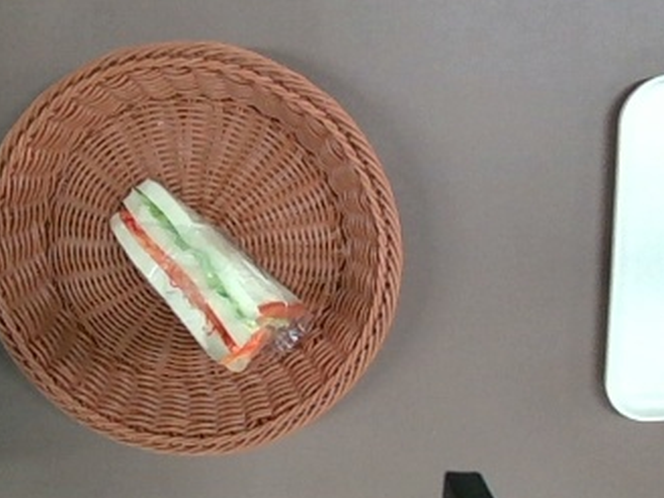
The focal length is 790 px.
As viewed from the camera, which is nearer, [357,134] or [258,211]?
[357,134]

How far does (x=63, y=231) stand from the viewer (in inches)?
22.23

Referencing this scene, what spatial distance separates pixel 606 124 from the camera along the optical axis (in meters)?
0.577

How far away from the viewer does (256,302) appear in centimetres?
48.0

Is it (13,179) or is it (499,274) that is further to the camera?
(499,274)

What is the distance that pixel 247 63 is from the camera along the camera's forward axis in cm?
49.8

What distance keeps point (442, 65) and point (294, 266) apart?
178 millimetres

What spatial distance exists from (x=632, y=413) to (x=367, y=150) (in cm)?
31.1

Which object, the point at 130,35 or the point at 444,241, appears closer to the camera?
the point at 130,35

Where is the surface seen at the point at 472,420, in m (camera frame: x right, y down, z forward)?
(0.111, 0.135, 0.635)

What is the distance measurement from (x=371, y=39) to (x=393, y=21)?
0.020m

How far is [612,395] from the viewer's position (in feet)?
2.066

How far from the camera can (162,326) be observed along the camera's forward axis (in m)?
0.586

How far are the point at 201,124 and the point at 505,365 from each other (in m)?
0.298

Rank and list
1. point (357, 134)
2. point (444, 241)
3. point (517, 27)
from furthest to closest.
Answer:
point (444, 241) > point (517, 27) > point (357, 134)

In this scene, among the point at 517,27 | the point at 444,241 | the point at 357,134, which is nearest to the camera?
the point at 357,134

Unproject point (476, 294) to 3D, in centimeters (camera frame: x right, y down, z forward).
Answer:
(10.9, 3.4, 60.7)

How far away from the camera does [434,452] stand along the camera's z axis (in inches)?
25.23

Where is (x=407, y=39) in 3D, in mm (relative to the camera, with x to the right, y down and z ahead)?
(53, -148, 554)

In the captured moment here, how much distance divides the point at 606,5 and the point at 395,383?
31.7 cm

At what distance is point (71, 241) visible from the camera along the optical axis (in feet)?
1.859

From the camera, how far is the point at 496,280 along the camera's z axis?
604 millimetres

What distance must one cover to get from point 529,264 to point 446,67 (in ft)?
0.527
